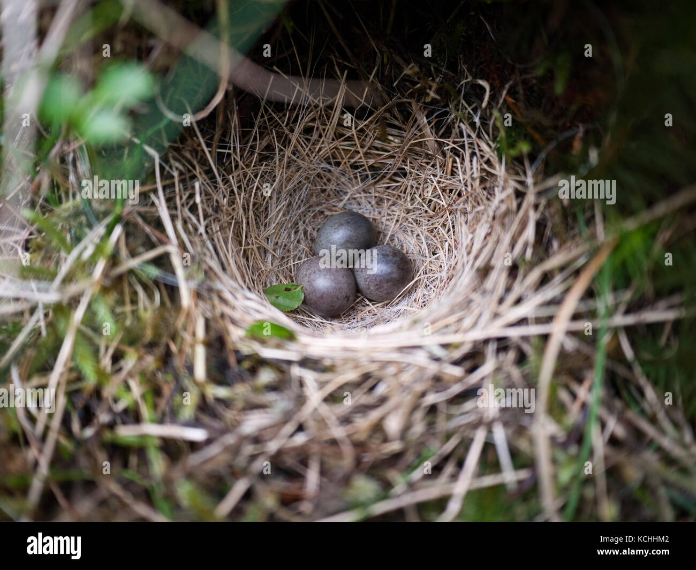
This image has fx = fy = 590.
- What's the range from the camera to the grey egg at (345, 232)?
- Relative to the camera, the grey egg at (345, 232) sits at a depth of 171 millimetres.
